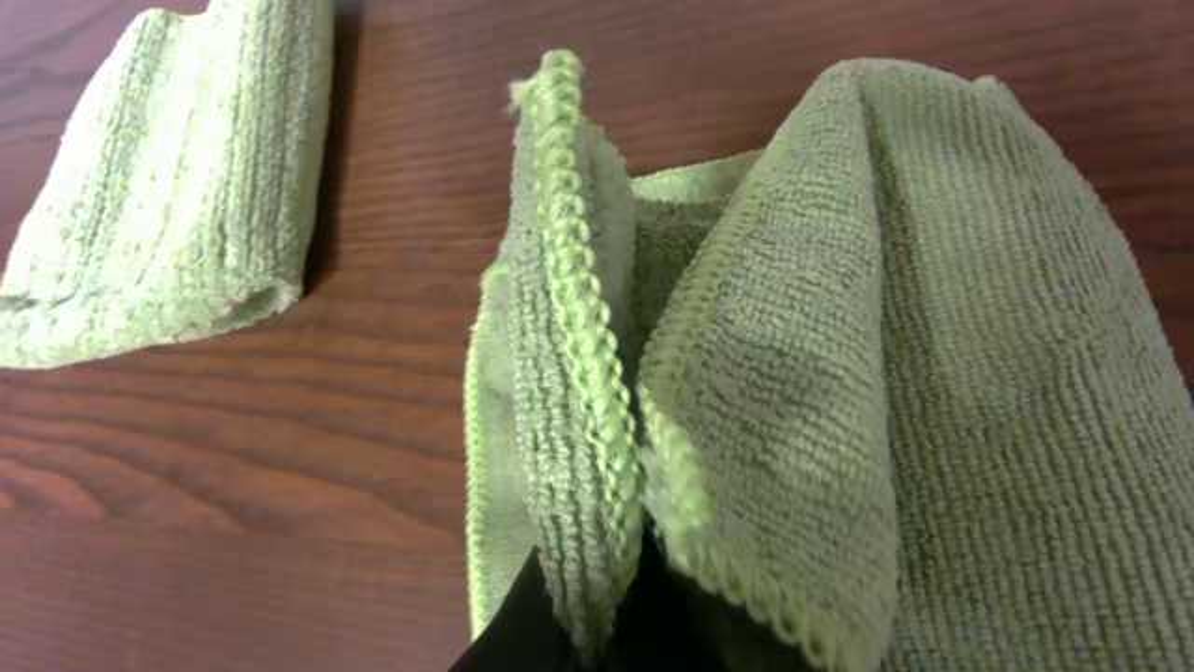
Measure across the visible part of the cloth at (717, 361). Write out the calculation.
Real span ≈ 15.1 cm
Opposite edges: (469, 358), (1176, 369)
Span in the image = √((1176 − 469)² + (369 − 358)²) = 707 px
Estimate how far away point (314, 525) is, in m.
0.189
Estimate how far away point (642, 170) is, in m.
0.178
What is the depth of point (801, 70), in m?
0.168
